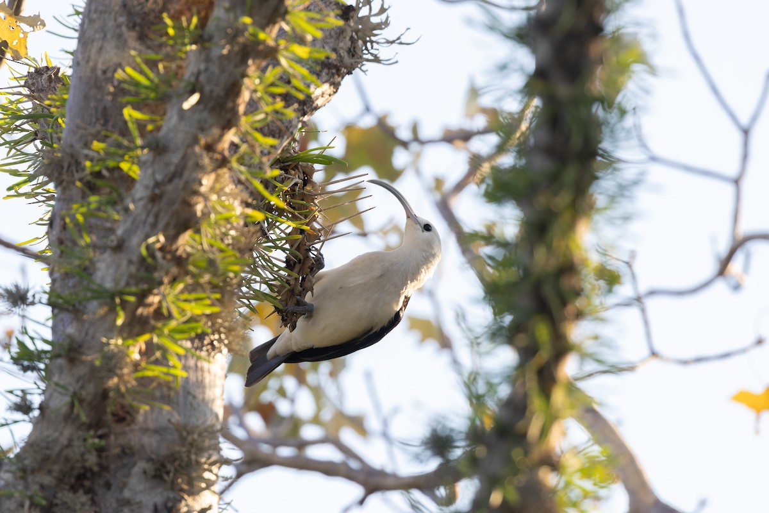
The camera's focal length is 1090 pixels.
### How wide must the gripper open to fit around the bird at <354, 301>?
8.7 cm.

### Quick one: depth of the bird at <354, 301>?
108.5 cm.

